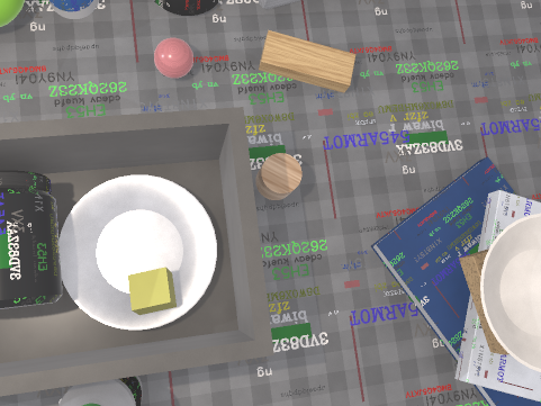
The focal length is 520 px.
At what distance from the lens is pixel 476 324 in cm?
51.8

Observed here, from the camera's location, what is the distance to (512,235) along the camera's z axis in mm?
490

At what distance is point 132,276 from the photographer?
0.479m

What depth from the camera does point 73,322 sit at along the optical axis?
49.0 centimetres

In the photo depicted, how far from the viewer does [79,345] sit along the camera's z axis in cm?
48.7

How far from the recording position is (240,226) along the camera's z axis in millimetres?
423

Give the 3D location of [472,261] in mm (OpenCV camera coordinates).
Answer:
(194, 56, 502)

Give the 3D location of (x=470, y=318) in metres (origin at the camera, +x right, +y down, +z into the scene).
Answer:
(0.203, 0.117, 0.530)

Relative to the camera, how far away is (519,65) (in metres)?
0.623

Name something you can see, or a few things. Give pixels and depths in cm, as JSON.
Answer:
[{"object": "jar", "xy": [1, 241], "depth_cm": 41.1}, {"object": "block", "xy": [307, 62], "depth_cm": 55.4}, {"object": "ball", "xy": [173, 57], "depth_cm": 51.4}]

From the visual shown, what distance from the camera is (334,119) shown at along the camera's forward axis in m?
0.572
